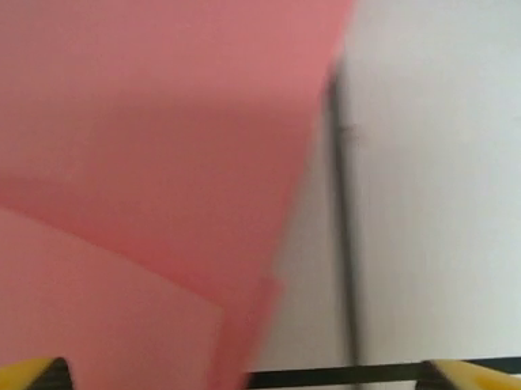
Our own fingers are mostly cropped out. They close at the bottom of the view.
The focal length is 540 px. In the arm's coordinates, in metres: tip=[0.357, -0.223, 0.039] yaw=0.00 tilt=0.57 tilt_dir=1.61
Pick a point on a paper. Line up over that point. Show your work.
Paper: pixel (112, 89)
Spot straight below the gripper: (245, 349)
Error right in the picture ≈ -0.032 m
Error up in the picture ≈ 0.062 m
Picture right, in the arm's axes = (cos(yaw), sin(yaw)) = (cos(0.00), sin(0.00)) = (1.000, 0.000)
Picture up, in the arm's axes = (-sin(yaw), cos(yaw)) = (0.000, 1.000)
Move = error right * picture right + error up * picture up = -0.032 * (1.000, 0.000) + 0.062 * (0.000, 1.000) = (-0.032, 0.062) m
Target = tip + move = (0.357, -0.223) + (-0.032, 0.062) = (0.325, -0.161) m
Distance to move = sqrt((-0.032)^2 + 0.062^2) = 0.070 m
Lined up before moving (within 0.02 m)? 0.070 >= 0.02, so no
